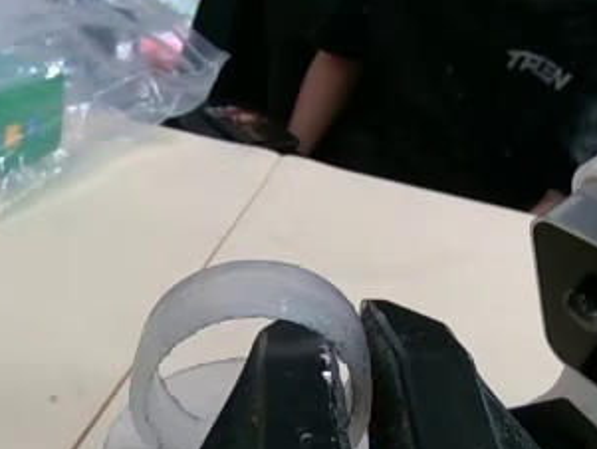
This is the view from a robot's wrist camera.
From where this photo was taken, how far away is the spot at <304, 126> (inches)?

47.8

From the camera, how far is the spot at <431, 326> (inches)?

3.5

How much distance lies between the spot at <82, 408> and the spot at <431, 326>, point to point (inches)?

13.1

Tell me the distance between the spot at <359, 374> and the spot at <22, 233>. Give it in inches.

18.7

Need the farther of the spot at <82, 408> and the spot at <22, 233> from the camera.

spot at <22, 233>

